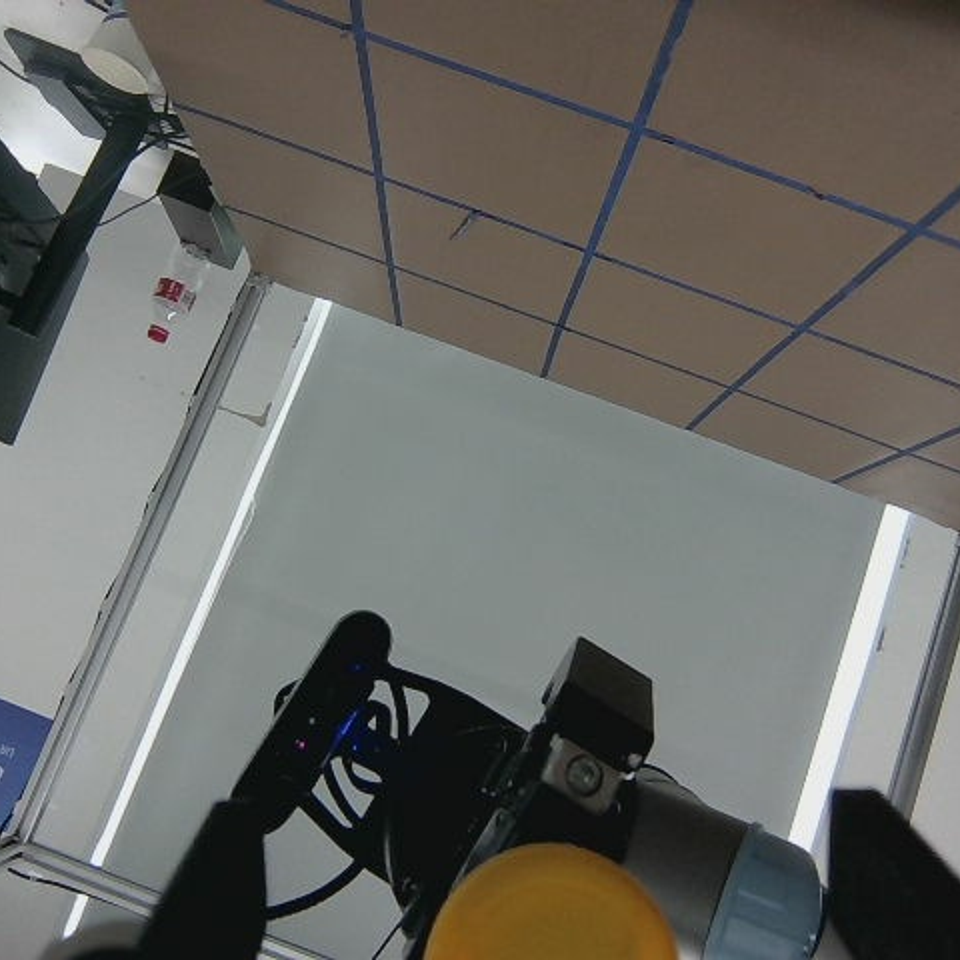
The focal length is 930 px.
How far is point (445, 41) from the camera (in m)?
0.726
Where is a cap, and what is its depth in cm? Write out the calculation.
Position in the image: (551, 905)
Edge pixels: (447, 902), (653, 902)
Apparent size = 653 - 447 = 206 px
Real size ≈ 3.5 cm
Distance = focal length * real size / apparent size = 930 * 3.5 / 206 = 15.8 cm
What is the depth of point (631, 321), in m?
1.126
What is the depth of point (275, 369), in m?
2.506
